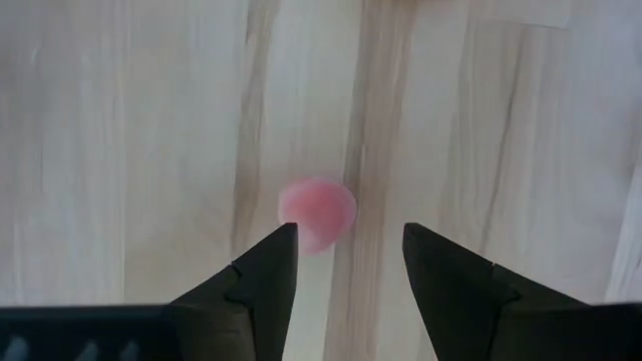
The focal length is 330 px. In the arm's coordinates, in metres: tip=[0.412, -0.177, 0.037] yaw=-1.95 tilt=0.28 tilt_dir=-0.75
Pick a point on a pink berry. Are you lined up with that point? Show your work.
Pink berry: at (317, 204)
Going straight down, the gripper lands at: (338, 218)
Gap right in the picture ≈ -0.009 m
Gap up in the picture ≈ 0.007 m
Picture right, in the arm's axes = (cos(yaw), sin(yaw)) = (cos(-1.95), sin(-1.95)) = (-0.370, -0.929)
Picture up, in the arm's axes = (-sin(yaw), cos(yaw)) = (0.929, -0.370)
Move = gap right × picture right + gap up × picture up = -0.009 × (-0.370, -0.929) + 0.007 × (0.929, -0.370) = (0.010, 0.006) m
Goal = tip + move = (0.412, -0.177) + (0.010, 0.006) = (0.422, -0.171) m
Length of the move = √(0.010² + 0.006²) = 0.012 m
Lined up (within 0.02 m)? 0.012 < 0.02, so yes
